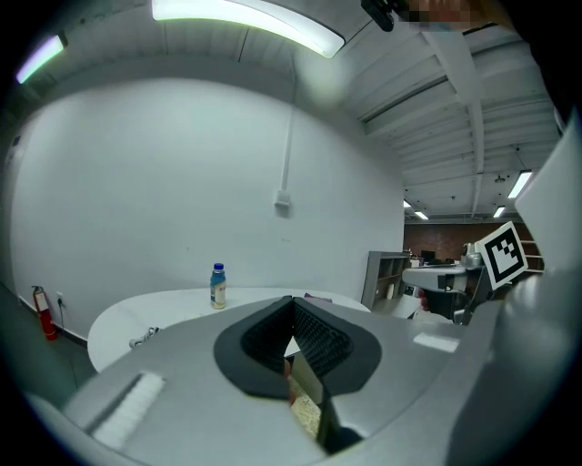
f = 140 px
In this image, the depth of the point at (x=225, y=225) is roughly 79 centimeters.
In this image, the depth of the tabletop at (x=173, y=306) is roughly 48 centimeters.
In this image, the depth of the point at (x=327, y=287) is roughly 114 centimeters.
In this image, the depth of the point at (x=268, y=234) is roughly 91 centimeters.
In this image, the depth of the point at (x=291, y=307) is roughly 10 centimeters.
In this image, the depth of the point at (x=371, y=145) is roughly 145 centimeters.
